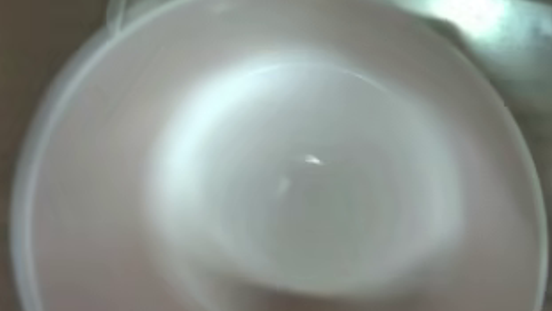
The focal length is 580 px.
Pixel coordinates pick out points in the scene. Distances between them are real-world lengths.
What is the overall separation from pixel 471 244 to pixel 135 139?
0.10 m

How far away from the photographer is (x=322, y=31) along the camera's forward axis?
0.520ft

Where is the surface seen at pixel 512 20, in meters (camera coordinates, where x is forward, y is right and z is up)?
(0.159, 0.068, 0.039)

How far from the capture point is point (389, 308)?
17.3 centimetres

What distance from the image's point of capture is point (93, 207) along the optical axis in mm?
173

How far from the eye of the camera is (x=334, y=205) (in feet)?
0.56

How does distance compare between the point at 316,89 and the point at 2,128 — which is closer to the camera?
the point at 316,89

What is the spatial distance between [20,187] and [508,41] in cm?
16.1

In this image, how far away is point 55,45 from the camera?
18.9cm

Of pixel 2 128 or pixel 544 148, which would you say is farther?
pixel 2 128

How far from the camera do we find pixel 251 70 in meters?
0.17

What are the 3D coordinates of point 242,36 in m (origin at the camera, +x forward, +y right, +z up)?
(0.161, -0.009, 0.033)

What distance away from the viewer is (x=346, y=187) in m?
0.17

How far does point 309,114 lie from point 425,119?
0.109 feet

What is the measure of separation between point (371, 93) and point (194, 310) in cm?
8.4

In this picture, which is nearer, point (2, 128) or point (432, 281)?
point (432, 281)

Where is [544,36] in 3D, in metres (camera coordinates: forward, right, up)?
(0.157, 0.077, 0.034)

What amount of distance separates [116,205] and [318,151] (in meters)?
0.06

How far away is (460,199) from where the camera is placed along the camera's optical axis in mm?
162

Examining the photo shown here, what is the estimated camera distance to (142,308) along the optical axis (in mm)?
174

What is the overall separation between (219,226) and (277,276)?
0.02 metres
